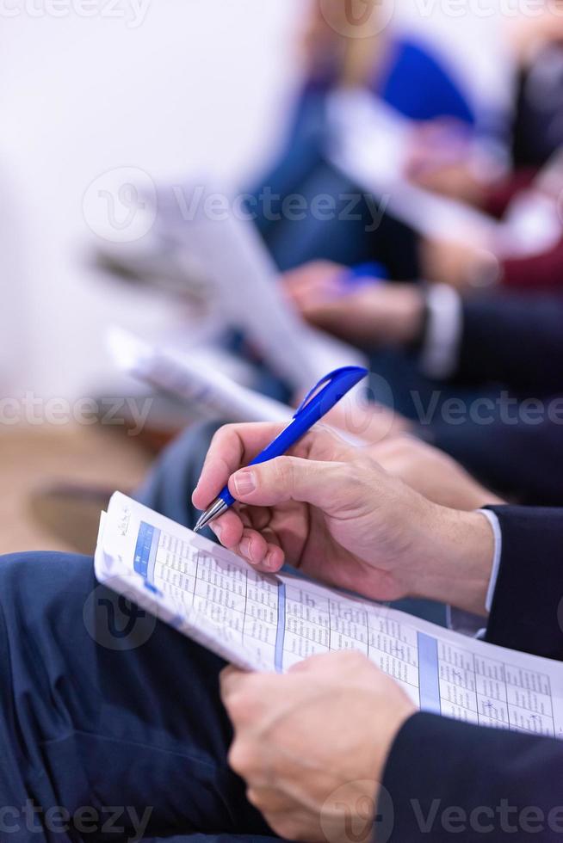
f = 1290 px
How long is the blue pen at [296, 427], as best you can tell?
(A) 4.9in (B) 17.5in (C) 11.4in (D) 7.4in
(A)
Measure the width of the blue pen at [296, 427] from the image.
0.4in
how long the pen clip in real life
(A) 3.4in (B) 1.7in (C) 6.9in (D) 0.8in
(B)
